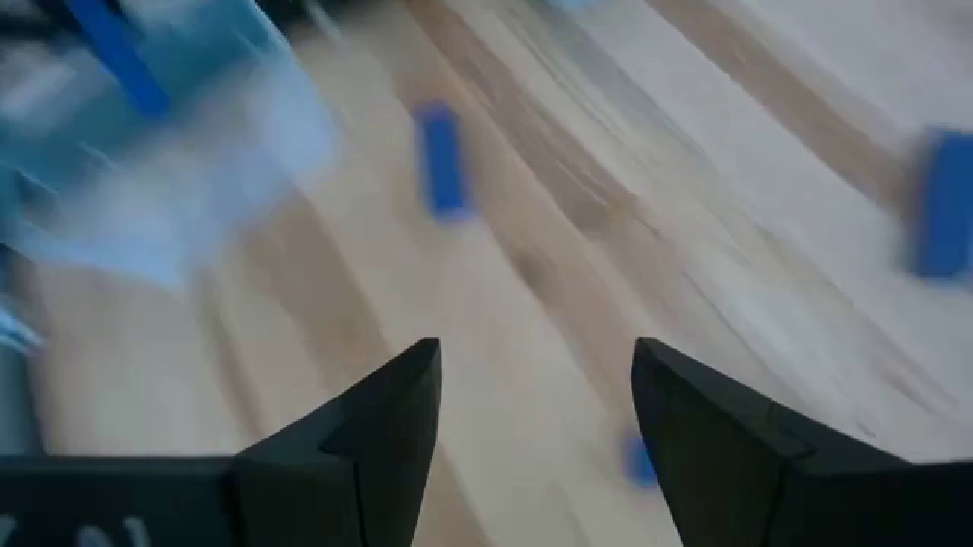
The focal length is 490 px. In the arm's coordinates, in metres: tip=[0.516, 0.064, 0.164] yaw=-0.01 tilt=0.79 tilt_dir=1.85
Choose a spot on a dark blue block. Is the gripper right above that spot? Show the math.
Dark blue block: pixel (944, 230)
Where the gripper would land: (601, 427)
Gap right in the picture ≈ 0.170 m
Gap up in the picture ≈ 0.085 m
Picture right, in the arm's axes = (cos(yaw), sin(yaw)) = (cos(-0.01), sin(-0.01)) = (1.000, -0.010)
Picture up, in the arm's axes = (-sin(yaw), cos(yaw)) = (0.010, 1.000)
Move = gap right · picture right + gap up · picture up = 0.170 · (1.000, -0.010) + 0.085 · (0.010, 1.000) = (0.171, 0.083) m
Goal = tip + move = (0.516, 0.064) + (0.171, 0.083) = (0.687, 0.147) m
Distance to move = √(0.171² + 0.083²) = 0.190 m
Lined up (within 0.02 m)? 0.190 ≥ 0.02, so no
